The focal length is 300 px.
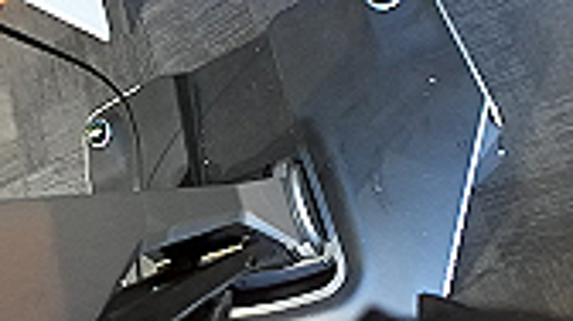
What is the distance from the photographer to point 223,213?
9.04 inches

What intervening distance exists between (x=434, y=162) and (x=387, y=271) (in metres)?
0.147

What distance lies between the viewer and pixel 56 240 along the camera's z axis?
0.112 m

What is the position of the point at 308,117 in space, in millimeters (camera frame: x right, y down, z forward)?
(44, -66, 432)

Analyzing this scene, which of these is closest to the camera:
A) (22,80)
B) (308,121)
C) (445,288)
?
(445,288)

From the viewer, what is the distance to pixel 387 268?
1.206ft

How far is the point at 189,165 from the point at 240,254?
0.281 metres

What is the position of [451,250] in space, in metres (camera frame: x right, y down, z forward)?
(0.202, 0.102, 0.344)

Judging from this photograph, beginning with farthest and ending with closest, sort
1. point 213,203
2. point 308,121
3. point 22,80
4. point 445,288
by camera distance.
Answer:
point 22,80
point 308,121
point 445,288
point 213,203

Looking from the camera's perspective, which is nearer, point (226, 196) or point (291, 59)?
point (226, 196)

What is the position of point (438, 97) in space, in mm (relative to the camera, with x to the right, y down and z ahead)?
(203, -84, 375)

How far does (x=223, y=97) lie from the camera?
0.535 metres

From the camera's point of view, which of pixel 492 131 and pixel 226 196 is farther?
pixel 492 131

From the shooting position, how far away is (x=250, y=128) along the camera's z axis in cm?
49.6

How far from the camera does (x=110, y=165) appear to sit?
1.819 feet

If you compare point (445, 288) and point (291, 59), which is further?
point (291, 59)

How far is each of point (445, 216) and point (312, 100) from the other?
23.0 centimetres

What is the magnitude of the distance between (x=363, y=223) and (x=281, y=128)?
19.3 cm

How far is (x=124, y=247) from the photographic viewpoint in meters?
0.136

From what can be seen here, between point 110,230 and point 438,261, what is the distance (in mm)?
354

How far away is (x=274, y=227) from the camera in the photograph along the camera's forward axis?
285 millimetres

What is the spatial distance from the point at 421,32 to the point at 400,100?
0.096 meters

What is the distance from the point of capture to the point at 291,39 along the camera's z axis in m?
0.462
